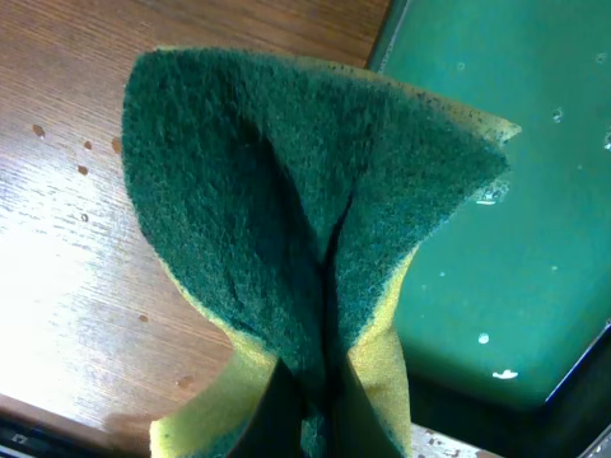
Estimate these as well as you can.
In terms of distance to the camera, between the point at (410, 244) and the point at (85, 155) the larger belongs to the point at (85, 155).
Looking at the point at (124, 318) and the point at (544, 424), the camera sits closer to the point at (544, 424).
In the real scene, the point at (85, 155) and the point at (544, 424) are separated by 31 centimetres, point to point.
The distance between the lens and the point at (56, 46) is 22 centimetres.
